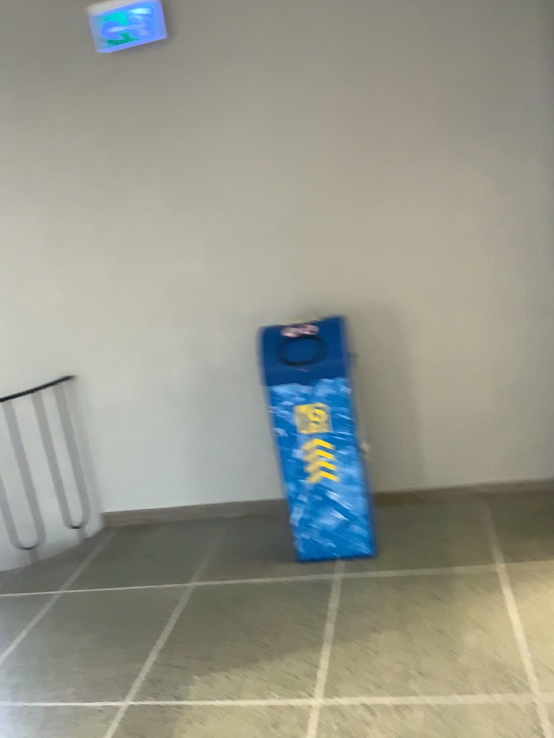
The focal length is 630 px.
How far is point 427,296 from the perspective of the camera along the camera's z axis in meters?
3.03

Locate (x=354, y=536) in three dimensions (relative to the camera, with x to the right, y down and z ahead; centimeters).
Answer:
(35, 75, 282)

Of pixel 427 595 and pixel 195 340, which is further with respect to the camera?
pixel 195 340

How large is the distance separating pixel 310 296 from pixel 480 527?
1.37 meters

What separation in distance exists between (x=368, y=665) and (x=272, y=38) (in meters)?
2.67

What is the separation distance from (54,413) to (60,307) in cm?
62

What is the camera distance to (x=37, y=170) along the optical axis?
3270 mm

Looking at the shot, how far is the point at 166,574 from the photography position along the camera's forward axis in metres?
2.99

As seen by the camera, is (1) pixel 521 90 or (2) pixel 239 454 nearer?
(1) pixel 521 90

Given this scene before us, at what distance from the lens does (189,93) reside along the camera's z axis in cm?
302

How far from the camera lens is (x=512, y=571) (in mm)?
2536

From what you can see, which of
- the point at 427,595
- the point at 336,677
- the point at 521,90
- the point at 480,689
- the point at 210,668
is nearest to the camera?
the point at 480,689

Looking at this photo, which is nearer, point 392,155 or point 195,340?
point 392,155

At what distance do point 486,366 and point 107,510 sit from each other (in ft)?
7.51

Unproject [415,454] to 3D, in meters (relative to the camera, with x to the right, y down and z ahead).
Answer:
(0.72, 0.44, 3.24)

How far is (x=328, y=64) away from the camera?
9.38 ft

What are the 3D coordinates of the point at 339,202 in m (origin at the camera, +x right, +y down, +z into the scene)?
(0.30, -0.80, 3.00)

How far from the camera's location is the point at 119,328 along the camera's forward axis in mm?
3403

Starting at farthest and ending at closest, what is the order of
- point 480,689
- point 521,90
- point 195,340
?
point 195,340
point 521,90
point 480,689

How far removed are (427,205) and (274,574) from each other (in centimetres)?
184

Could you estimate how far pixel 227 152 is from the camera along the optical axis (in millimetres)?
3055

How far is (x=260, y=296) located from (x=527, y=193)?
1.34m

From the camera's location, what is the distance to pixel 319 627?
2.40 metres
